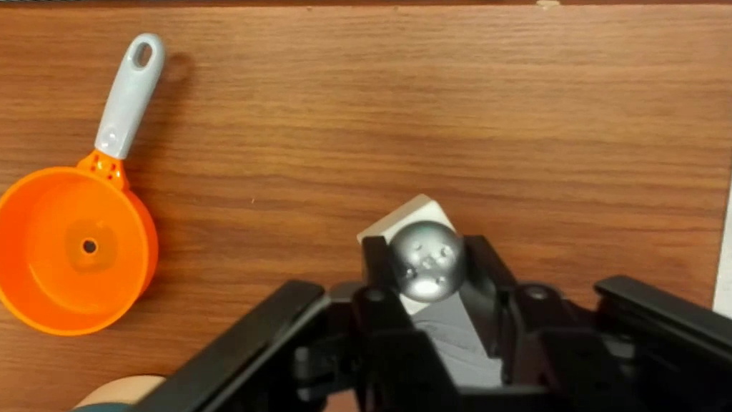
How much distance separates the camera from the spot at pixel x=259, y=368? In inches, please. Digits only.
3.9

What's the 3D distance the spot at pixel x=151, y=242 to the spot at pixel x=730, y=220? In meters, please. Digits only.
1.062

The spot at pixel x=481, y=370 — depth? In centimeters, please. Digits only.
24.7

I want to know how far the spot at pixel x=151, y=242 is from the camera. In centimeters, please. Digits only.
27.7

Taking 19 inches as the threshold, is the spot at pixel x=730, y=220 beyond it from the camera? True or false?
true

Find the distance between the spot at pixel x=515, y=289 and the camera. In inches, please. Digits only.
5.1

